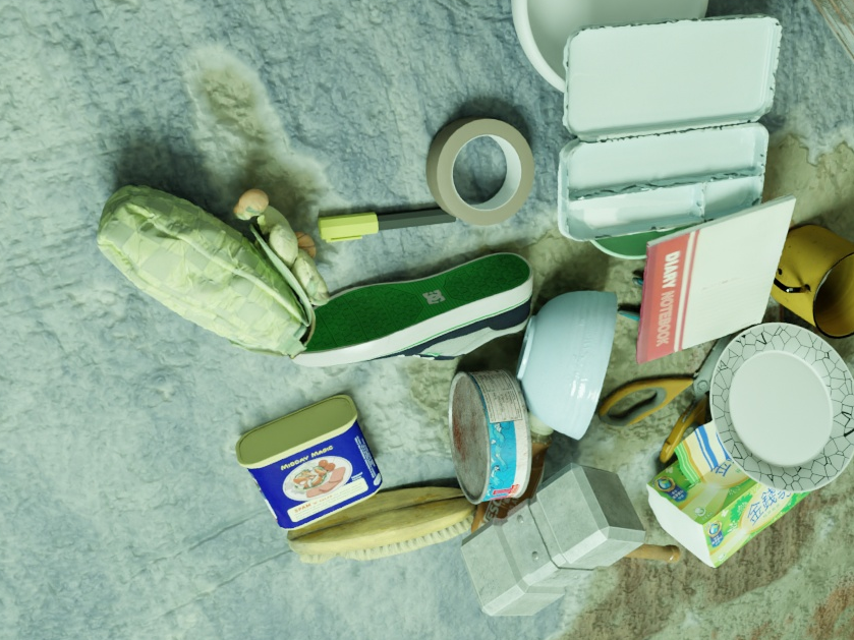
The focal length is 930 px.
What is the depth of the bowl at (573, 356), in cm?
91.3
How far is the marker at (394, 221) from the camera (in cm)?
84.1
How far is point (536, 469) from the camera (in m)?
0.97
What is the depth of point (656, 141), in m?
0.79
